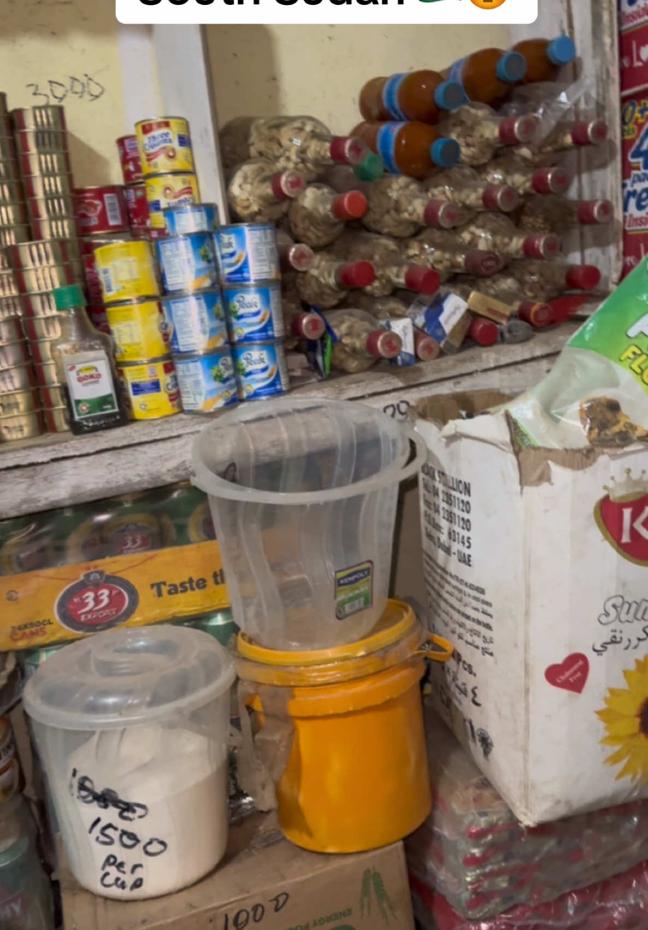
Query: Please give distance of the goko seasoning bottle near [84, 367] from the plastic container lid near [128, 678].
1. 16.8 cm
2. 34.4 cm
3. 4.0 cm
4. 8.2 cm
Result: 2
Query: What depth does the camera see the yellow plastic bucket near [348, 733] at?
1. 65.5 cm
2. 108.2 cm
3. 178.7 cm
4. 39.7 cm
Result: 2
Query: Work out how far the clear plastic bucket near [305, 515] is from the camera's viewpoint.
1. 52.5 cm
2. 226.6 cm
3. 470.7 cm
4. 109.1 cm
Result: 4
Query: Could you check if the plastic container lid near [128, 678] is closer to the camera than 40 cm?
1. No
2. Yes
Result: 1
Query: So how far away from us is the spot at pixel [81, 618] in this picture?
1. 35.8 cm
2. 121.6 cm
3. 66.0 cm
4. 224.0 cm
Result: 2
